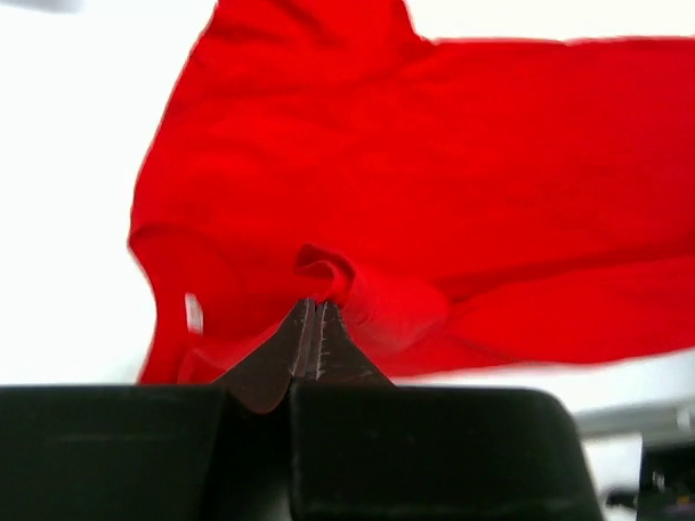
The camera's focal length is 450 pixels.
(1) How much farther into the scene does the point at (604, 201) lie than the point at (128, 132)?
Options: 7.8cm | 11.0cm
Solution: 11.0cm
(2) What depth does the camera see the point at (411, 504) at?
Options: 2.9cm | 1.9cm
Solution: 2.9cm
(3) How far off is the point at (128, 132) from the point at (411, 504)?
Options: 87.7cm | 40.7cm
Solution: 40.7cm
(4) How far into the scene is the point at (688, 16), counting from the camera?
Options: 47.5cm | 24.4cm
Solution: 47.5cm
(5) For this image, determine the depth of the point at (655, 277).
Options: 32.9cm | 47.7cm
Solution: 47.7cm
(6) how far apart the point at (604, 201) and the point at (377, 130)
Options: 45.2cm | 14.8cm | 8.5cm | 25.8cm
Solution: 25.8cm
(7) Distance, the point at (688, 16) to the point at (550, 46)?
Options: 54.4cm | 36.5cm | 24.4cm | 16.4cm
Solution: 16.4cm
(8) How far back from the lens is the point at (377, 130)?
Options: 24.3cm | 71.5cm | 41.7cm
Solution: 41.7cm
